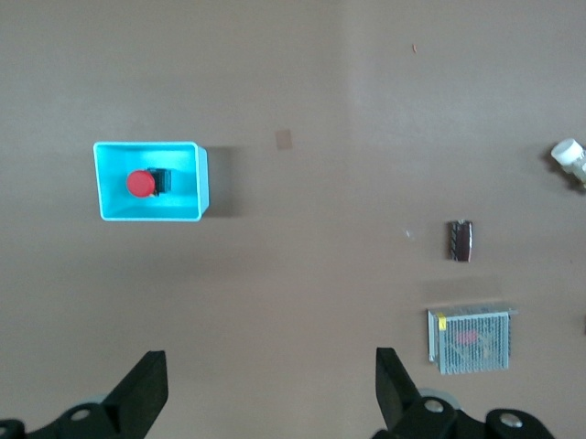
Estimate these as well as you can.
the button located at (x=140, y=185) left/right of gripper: left
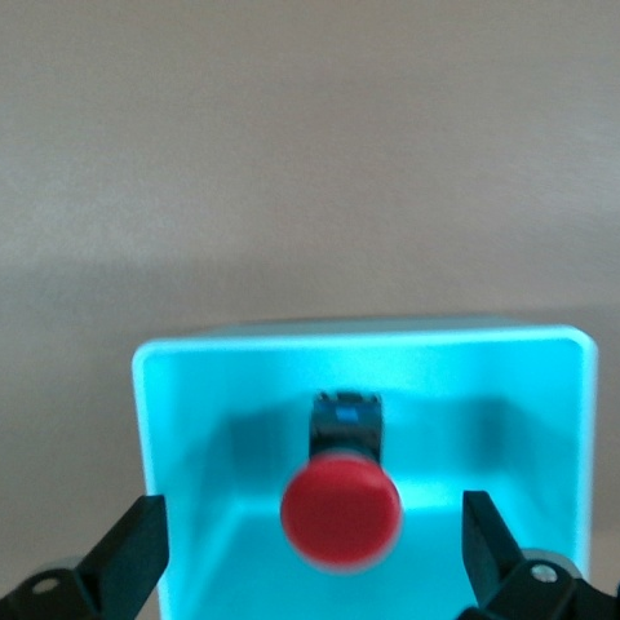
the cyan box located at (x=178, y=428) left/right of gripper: left
